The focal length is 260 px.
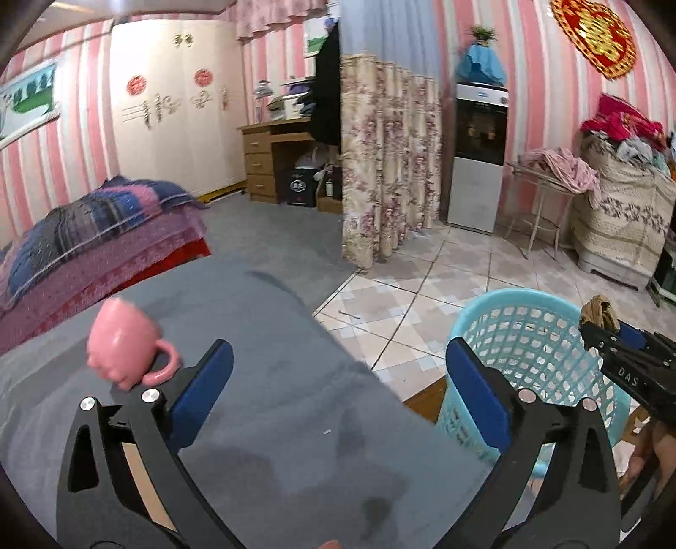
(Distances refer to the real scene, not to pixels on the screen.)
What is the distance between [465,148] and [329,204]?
3.545 feet

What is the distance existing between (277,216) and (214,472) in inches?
76.18

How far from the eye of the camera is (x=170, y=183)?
1.016 metres

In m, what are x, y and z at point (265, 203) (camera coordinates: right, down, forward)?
(-0.660, -0.591, 2.275)

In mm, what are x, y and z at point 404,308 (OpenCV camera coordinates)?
(270, 159, 1020)

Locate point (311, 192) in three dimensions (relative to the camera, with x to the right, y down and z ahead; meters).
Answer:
(-0.212, -0.616, 2.048)

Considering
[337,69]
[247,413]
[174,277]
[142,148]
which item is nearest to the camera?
[247,413]

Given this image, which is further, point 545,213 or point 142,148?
point 142,148

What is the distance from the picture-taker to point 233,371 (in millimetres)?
214

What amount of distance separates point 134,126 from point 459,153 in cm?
266.6

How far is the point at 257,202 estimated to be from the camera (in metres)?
2.313

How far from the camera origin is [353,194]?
101.4 centimetres

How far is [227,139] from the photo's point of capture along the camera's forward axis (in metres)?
2.451

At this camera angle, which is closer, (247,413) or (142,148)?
(247,413)

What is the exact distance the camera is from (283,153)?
6.761ft

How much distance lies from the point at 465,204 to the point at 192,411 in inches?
72.50

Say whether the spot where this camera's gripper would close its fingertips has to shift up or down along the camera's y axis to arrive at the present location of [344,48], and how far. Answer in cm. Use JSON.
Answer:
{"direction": "up", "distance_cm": 85.5}

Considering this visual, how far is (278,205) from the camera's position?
7.172 ft

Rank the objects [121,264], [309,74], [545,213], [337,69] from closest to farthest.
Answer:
[121,264]
[337,69]
[545,213]
[309,74]

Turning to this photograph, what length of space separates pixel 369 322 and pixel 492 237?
118.7cm

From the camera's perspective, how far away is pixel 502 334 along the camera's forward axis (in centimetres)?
31.1

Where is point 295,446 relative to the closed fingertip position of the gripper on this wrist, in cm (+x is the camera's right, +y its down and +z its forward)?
(-3.1, 9.5, 2.7)

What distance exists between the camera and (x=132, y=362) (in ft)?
0.569

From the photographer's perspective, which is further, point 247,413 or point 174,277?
point 174,277

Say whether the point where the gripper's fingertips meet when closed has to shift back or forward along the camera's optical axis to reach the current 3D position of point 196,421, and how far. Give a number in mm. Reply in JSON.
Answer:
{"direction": "back", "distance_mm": 61}

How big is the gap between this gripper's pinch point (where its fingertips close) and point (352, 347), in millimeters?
770

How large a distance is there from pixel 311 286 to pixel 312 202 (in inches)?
43.53
